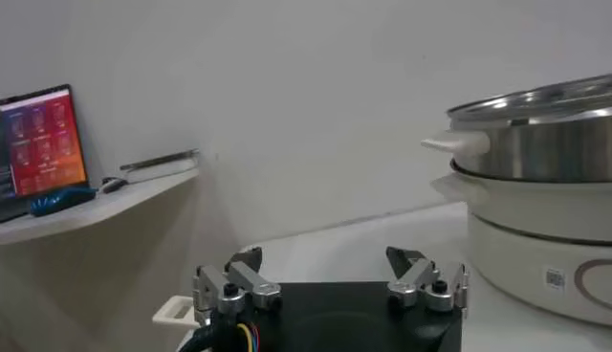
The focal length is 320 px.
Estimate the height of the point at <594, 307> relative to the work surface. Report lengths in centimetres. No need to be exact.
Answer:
3 cm
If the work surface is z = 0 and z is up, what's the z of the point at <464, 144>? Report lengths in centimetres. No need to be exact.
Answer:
19 cm
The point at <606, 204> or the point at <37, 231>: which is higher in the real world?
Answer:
The point at <37, 231>
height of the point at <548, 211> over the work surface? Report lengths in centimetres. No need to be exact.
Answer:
12 cm
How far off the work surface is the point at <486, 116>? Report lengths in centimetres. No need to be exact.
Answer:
22 cm
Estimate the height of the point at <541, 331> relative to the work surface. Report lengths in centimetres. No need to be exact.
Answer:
0 cm
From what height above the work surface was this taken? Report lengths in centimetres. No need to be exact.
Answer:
25 cm
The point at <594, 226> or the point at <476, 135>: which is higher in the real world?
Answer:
The point at <476, 135>
